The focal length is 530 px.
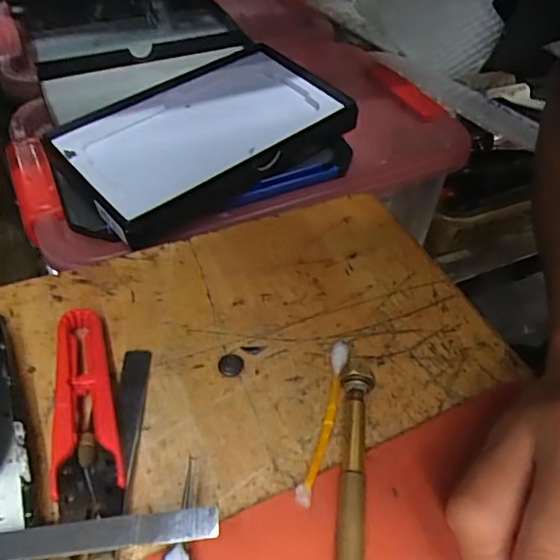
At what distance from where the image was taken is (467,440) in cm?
19.5

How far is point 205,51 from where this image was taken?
441 millimetres

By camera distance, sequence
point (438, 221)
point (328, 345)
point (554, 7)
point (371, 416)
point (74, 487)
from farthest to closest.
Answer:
1. point (554, 7)
2. point (438, 221)
3. point (328, 345)
4. point (371, 416)
5. point (74, 487)

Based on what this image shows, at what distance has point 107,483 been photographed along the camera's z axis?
0.180 meters

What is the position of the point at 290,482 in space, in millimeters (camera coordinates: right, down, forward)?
(4, 74, 192)

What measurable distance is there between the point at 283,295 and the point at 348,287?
0.107ft

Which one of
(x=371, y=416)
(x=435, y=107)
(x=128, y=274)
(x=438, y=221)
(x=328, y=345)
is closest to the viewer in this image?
(x=371, y=416)

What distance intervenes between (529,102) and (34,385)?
1.686 ft

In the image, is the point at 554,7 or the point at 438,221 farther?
the point at 554,7

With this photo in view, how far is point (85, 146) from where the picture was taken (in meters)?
0.313

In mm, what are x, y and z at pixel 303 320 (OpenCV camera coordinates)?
(11, 19, 244)

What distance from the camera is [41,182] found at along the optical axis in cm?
34.2

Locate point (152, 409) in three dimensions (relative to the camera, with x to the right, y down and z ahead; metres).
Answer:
(-0.051, 0.052, 0.211)

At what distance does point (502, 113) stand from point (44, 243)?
37.4 centimetres

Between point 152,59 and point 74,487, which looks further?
point 152,59

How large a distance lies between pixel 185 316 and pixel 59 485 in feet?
0.295

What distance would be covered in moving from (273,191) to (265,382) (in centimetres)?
15.2

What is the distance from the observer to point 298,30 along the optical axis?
19.93 inches

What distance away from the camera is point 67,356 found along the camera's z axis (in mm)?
214

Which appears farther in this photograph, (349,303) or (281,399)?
(349,303)

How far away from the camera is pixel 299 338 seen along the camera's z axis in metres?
0.236

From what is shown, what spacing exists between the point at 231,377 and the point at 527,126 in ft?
1.196

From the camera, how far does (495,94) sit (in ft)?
1.734
